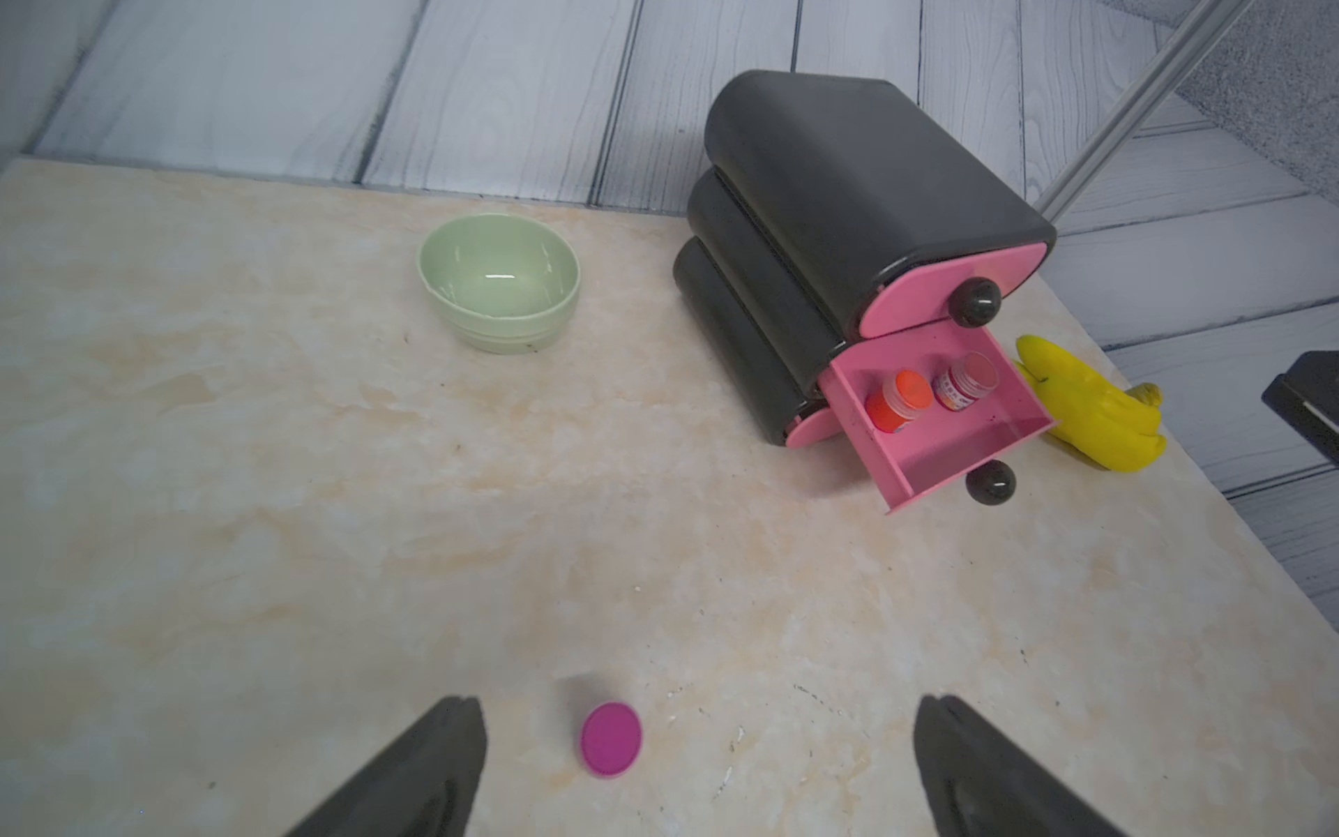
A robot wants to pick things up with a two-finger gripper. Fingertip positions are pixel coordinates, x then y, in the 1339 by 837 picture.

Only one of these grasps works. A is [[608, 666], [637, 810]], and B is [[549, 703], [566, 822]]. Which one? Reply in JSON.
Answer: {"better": "A", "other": "slips"}

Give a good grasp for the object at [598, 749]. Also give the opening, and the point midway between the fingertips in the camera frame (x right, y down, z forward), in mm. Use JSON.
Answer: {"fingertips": [[596, 686], [620, 799]], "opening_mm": 51, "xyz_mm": [-41, 152, 253]}

